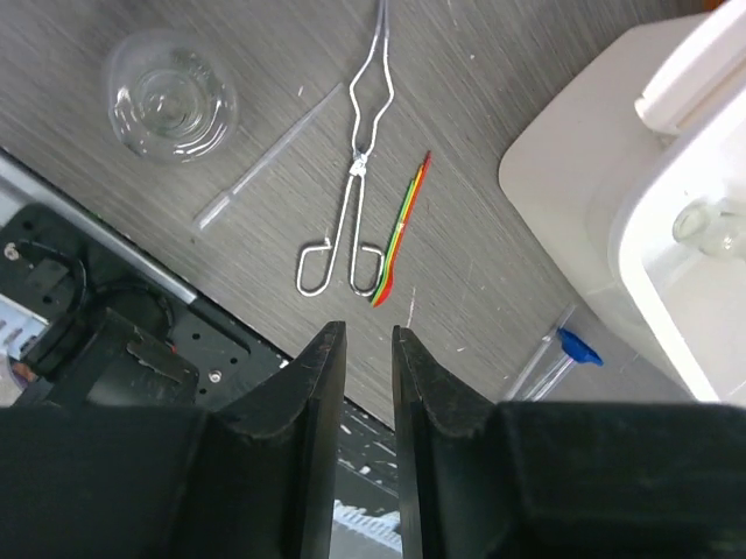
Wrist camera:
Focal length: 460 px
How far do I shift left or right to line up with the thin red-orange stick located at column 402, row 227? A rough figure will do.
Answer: right 3 centimetres
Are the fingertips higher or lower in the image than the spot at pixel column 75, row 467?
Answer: higher
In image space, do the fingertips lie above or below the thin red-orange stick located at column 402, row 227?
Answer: below
